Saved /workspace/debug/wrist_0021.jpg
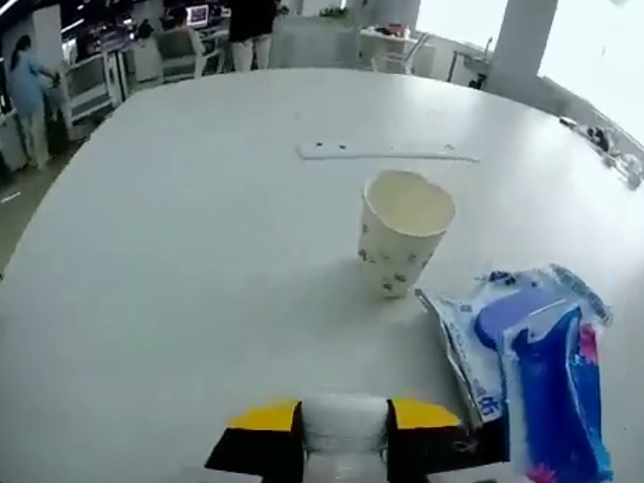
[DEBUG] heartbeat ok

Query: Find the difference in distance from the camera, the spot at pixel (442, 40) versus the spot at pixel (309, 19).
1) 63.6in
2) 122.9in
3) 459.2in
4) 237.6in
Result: 1) 63.6in
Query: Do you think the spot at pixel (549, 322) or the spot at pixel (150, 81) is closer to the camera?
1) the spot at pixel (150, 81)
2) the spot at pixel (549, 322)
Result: 2) the spot at pixel (549, 322)
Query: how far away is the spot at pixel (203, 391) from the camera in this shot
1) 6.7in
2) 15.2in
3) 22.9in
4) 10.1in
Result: 1) 6.7in
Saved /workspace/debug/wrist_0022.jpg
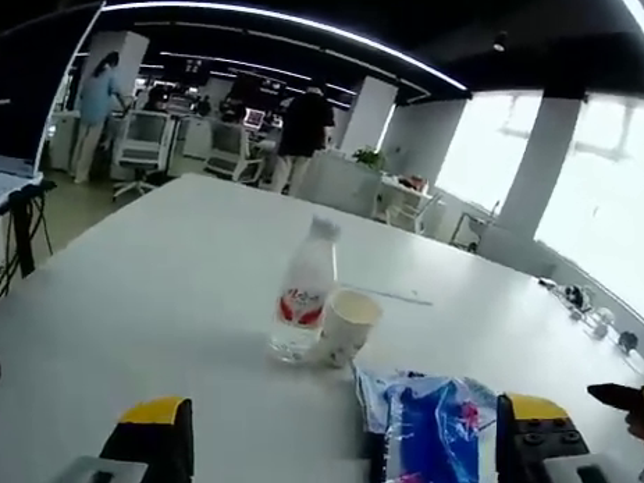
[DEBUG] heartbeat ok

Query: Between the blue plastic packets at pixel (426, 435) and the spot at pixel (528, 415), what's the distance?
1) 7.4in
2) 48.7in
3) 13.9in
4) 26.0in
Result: 1) 7.4in
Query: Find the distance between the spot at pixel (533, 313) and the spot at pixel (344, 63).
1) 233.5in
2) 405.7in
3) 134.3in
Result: 1) 233.5in
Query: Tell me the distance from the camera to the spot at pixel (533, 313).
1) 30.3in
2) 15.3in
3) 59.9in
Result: 1) 30.3in
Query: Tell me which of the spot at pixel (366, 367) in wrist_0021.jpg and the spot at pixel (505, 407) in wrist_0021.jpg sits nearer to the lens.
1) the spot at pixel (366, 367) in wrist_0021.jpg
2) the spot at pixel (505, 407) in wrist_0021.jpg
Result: 2) the spot at pixel (505, 407) in wrist_0021.jpg
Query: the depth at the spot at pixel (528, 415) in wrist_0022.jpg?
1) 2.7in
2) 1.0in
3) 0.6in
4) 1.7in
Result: 1) 2.7in
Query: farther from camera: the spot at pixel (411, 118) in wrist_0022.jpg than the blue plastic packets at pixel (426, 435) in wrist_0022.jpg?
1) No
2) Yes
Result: 2) Yes
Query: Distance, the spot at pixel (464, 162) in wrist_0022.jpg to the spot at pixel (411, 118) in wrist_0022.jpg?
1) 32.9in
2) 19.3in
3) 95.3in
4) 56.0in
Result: 3) 95.3in
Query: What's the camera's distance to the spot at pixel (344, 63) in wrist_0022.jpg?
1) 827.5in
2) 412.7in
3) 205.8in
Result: 3) 205.8in
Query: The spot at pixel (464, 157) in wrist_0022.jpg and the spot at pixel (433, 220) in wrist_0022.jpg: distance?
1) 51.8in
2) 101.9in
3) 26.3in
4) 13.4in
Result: 1) 51.8in
